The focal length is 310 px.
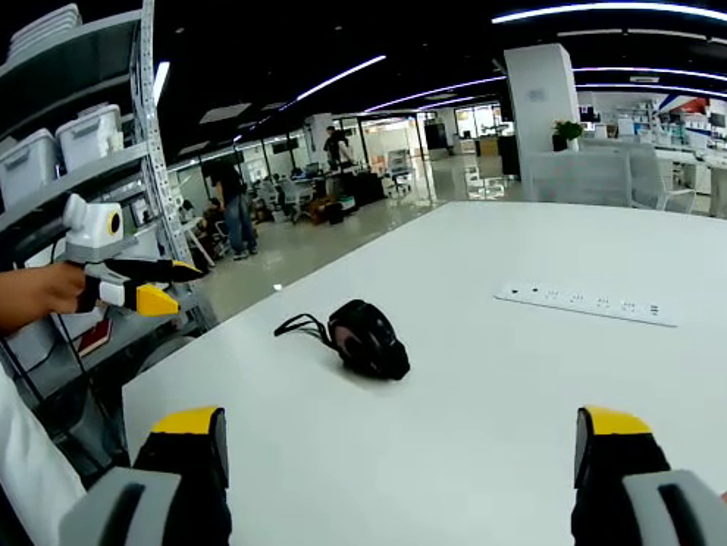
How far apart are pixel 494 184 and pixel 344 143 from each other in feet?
9.091

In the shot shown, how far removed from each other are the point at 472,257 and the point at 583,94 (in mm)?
6441

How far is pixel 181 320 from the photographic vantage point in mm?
1957

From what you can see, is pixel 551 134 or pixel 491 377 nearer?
pixel 491 377

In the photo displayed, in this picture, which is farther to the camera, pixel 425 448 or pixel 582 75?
pixel 582 75

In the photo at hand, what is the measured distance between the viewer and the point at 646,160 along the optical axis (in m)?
1.384

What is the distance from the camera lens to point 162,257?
41.64 inches

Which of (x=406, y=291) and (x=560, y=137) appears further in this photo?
(x=560, y=137)

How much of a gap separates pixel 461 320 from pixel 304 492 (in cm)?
30.9

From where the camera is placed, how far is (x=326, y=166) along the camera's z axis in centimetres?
561.4

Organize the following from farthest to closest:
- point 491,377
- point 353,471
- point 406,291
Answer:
point 406,291 → point 491,377 → point 353,471

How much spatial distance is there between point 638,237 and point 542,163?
62.3 cm

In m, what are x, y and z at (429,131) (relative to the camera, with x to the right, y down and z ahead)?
(1.163, -2.614, 5.188)

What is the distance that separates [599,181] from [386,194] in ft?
15.703

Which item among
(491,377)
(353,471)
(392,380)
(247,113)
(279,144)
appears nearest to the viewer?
(353,471)

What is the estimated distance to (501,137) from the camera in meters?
4.734

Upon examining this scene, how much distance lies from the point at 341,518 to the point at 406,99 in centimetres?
601.7

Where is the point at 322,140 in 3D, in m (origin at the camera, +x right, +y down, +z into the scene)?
(-0.846, -2.548, 5.576)

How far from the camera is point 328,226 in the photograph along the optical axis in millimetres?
4571

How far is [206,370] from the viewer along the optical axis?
1.508 feet

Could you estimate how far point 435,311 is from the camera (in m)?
0.464

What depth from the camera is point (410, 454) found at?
0.250m

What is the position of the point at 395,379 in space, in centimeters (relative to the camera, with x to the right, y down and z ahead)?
(3.6, 12.6, 35.0)
